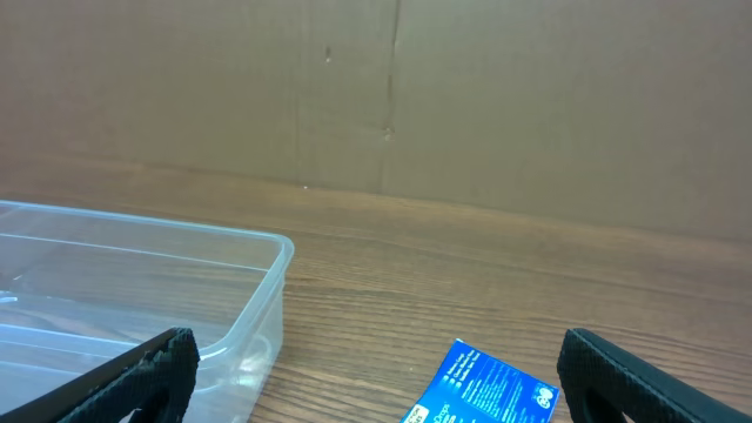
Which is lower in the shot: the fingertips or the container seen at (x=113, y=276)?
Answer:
The fingertips
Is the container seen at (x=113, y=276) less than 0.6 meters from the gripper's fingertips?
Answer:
Yes
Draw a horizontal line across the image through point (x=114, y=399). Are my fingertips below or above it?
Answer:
Above
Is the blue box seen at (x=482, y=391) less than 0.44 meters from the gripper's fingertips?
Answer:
Yes
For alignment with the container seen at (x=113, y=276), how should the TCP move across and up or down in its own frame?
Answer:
0.244 meters left; 0.132 meters down
